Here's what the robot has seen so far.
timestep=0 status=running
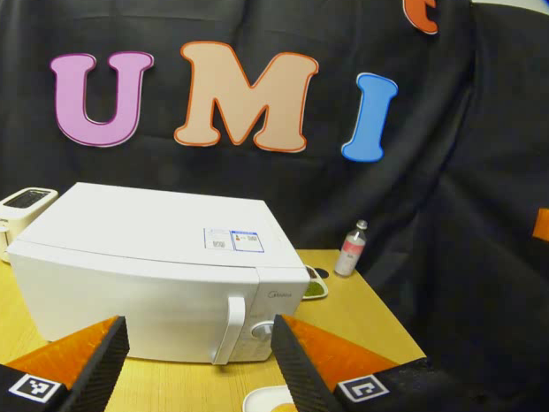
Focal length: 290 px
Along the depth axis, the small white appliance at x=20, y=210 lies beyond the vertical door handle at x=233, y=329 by 4 inches.
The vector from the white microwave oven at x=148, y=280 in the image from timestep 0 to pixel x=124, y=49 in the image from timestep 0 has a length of 25 inches.
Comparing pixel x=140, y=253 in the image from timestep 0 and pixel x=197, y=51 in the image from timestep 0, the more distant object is pixel x=197, y=51 in the image from timestep 0.
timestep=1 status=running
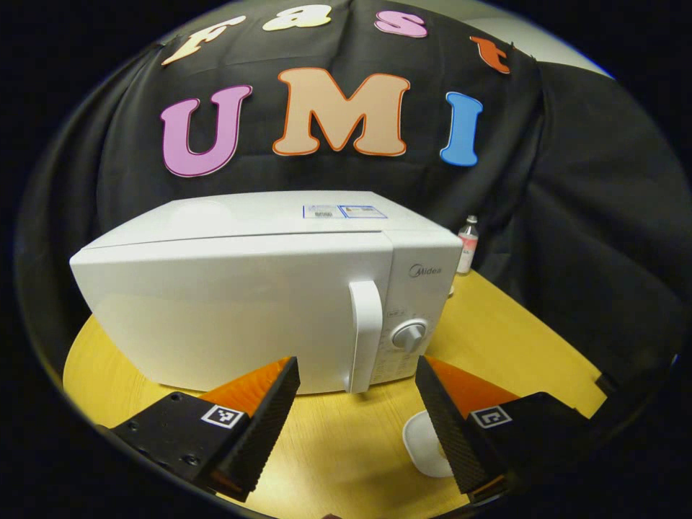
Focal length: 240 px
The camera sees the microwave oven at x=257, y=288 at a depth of 6 inches.
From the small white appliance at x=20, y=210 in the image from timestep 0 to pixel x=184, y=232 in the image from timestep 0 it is 17 inches.
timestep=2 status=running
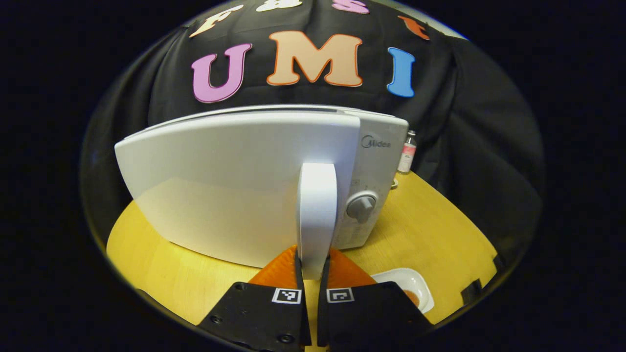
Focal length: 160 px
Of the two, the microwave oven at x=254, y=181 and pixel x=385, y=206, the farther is pixel x=385, y=206.
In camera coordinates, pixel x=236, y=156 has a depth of 4 inches.
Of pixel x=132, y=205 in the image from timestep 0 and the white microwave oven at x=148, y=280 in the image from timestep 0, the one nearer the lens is the white microwave oven at x=148, y=280 in the image from timestep 0.
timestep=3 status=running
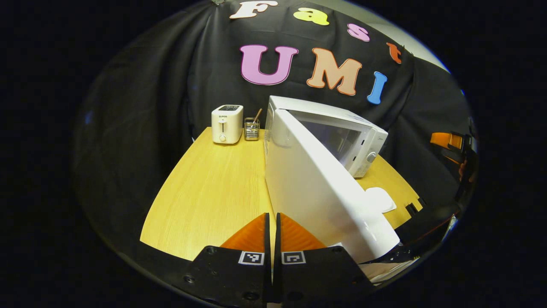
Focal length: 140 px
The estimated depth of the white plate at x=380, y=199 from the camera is 15 inches.
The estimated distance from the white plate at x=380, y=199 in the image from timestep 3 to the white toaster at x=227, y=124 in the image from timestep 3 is 28 inches.
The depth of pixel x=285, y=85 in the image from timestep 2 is 18 inches.
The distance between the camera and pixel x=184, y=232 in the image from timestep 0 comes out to 15 inches.
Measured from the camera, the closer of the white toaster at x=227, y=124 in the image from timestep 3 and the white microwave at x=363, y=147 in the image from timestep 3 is the white microwave.
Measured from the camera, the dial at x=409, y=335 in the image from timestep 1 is 8 inches away.
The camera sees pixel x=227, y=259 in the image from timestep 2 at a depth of 7 inches.
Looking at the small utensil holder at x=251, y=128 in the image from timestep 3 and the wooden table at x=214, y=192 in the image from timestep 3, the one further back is the small utensil holder.
